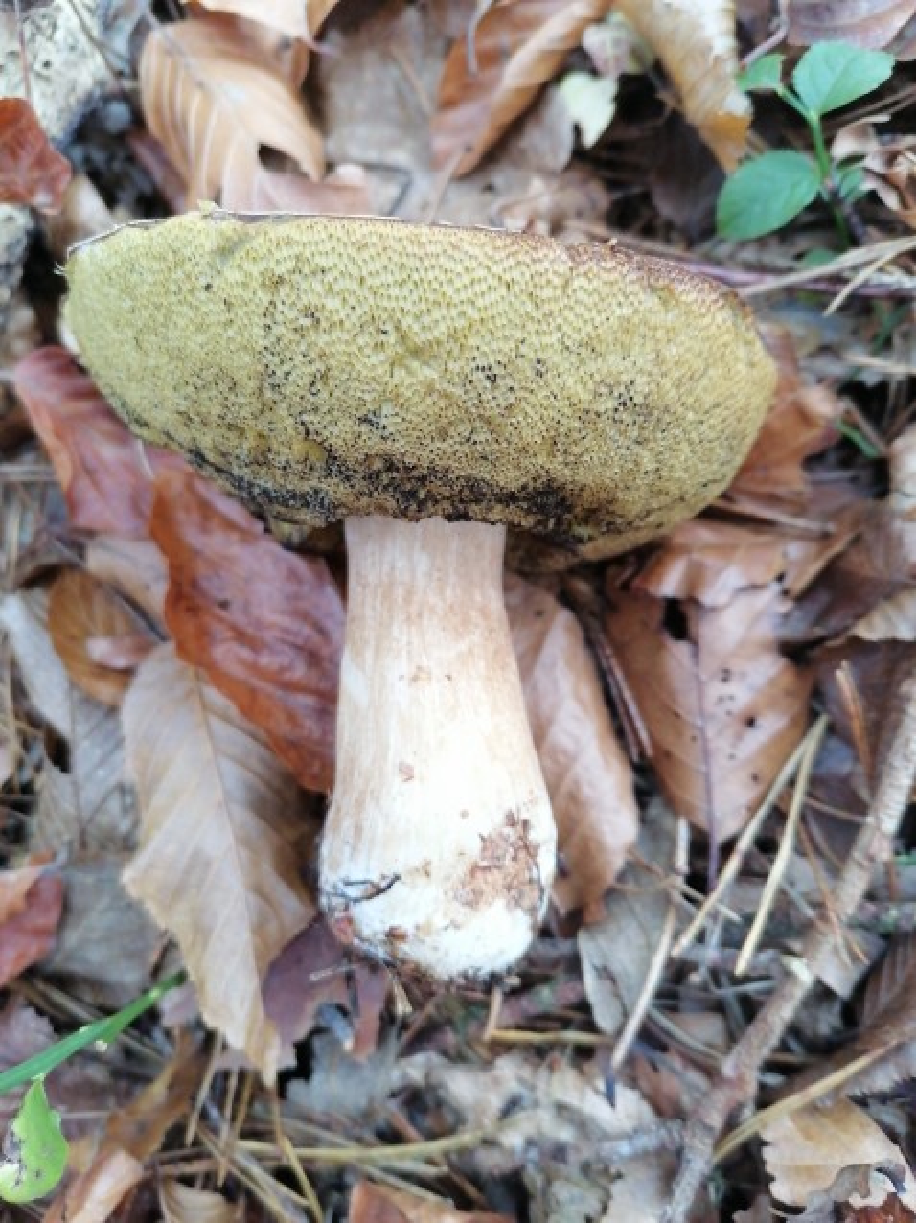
Let me know the depth of the mushroom stem seen at [435, 758]. Answer in millimetres.
217 mm
Need the closer of the mushroom seen at [430, 495] and the spot at [685, 777] to the camera.
the mushroom seen at [430, 495]
Give me the range from the camera to the dry brown leaf seen at [215, 846]. Answer in millimetres.
235 mm
Okay, the spot at [595, 892] versus the spot at [363, 459]: which one's closer to the camera?
the spot at [363, 459]
Looking at this photo, what's the depth of the thin stick seen at [782, 848]? Answer in millimetres.
241 mm
What's the z-distance of the spot at [855, 415] from the camera? Answer in millimetres.
253 mm
